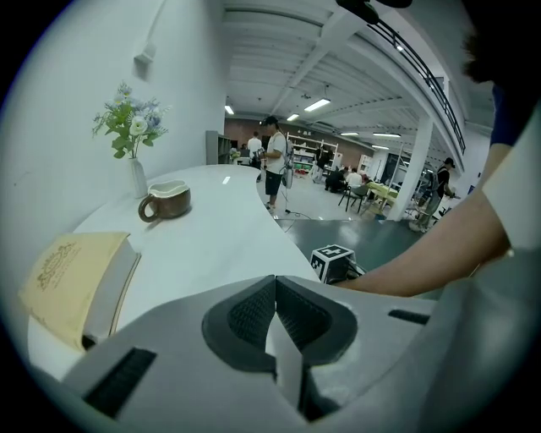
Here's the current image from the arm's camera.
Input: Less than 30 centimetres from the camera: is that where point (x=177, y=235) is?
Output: yes
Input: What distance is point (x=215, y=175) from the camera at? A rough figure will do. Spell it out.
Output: sixty centimetres
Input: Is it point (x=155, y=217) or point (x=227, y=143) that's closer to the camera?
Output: point (x=155, y=217)
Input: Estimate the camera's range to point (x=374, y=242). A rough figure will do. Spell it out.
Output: one hundred fifty-four centimetres
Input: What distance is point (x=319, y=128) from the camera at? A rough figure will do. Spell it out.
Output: four hundred sixty-three centimetres
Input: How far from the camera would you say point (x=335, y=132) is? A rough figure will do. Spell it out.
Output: four hundred fifty-eight centimetres
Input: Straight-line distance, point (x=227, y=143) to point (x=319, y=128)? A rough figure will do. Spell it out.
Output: four hundred sixty-seven centimetres
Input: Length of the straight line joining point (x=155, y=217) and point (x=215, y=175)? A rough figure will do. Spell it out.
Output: forty-four centimetres
